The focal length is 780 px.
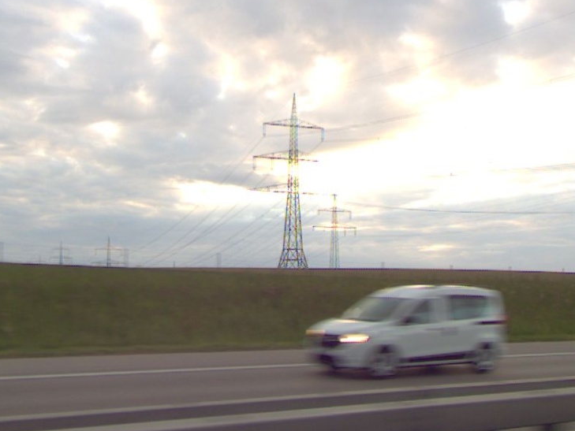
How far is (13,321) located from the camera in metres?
21.5

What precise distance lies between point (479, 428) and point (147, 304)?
22110mm

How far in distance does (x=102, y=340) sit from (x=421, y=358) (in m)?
8.66

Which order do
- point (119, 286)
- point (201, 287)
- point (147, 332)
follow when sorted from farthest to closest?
point (201, 287)
point (119, 286)
point (147, 332)

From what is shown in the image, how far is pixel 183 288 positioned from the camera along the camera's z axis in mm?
28149

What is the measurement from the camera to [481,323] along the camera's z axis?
1655 cm

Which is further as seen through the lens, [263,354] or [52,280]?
[52,280]

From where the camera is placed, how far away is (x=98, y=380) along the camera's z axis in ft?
43.6

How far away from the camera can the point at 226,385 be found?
13336 millimetres

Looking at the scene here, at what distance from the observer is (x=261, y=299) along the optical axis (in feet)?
96.3

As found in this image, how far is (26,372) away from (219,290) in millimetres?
15027

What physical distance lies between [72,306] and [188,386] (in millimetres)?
11850

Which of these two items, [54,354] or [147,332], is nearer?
[54,354]

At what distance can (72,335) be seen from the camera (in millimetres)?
20338

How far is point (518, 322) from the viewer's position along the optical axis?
1716cm

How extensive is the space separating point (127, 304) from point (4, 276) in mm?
4304

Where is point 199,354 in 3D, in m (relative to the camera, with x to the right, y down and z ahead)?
(-2.14, 3.24, 18.54)

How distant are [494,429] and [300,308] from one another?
24.7 m

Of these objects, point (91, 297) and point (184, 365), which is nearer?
point (184, 365)

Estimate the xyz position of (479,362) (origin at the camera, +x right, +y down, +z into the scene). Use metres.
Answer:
(3.99, 2.98, 16.34)

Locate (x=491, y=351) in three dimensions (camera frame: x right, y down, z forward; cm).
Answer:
(433, 282, 1664)

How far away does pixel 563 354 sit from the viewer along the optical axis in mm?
17978

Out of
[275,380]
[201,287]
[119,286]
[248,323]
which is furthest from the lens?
[201,287]
